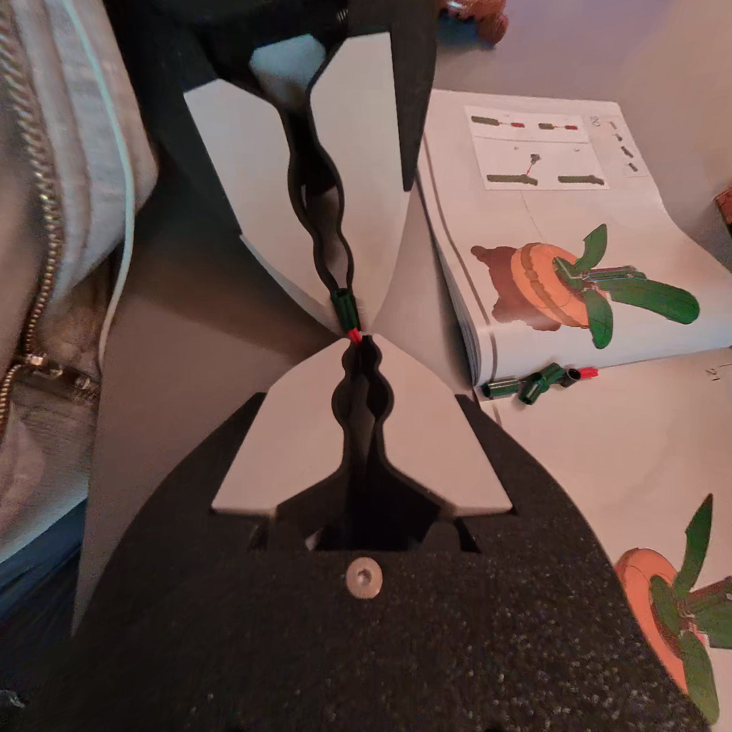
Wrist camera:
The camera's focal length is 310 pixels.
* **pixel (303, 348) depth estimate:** 0.144 metres
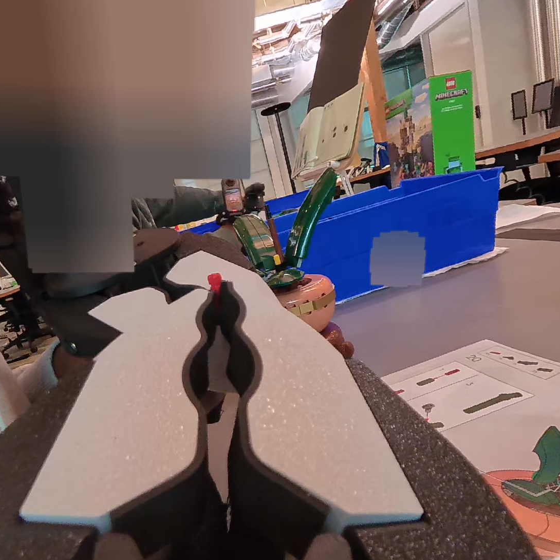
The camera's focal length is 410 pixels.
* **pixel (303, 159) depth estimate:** 1.358 metres
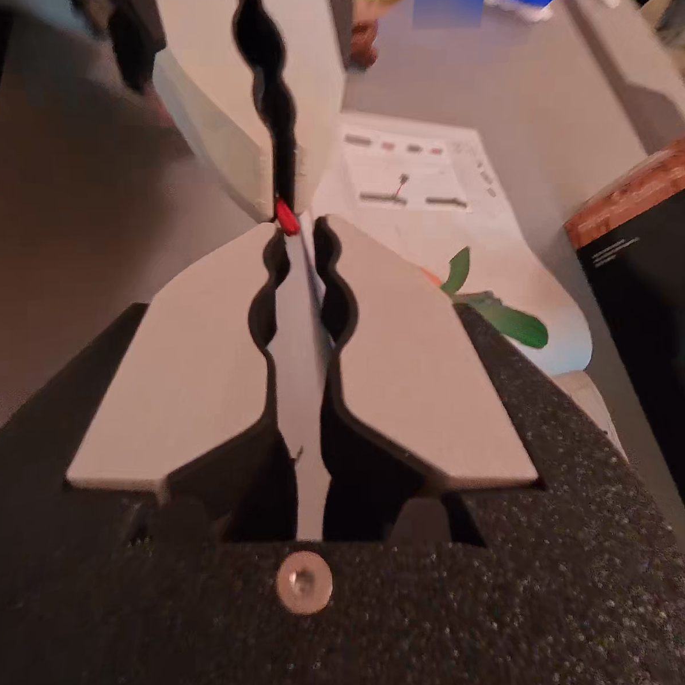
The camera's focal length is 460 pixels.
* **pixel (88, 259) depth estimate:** 0.199 metres
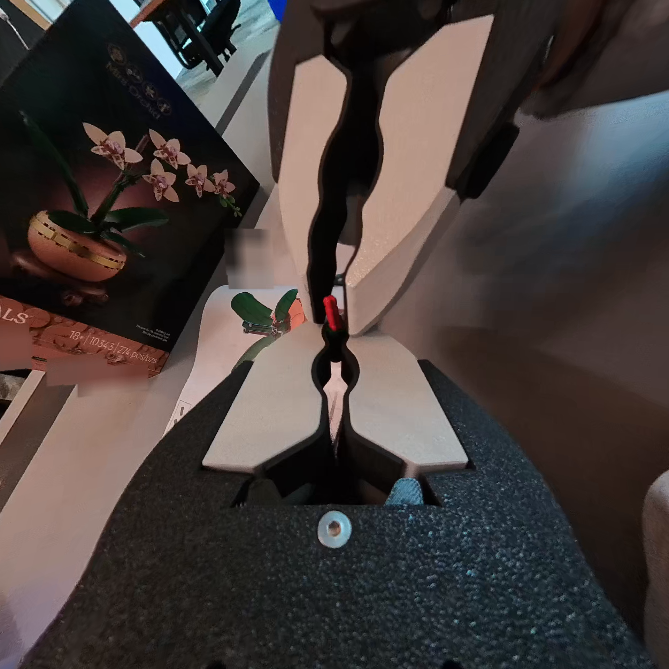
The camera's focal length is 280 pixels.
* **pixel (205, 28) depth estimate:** 2.067 metres
